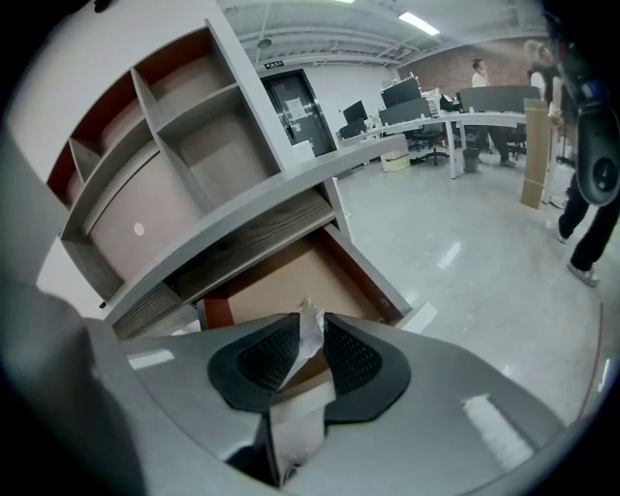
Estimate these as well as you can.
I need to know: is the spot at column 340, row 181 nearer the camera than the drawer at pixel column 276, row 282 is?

no

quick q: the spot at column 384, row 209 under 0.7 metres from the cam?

no

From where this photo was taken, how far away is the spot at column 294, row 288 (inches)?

approximately 7.7 inches

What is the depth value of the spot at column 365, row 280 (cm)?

approximately 14.4 centimetres

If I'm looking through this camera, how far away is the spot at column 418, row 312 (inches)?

approximately 3.2 inches

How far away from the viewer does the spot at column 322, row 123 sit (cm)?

approximately 281.6 centimetres

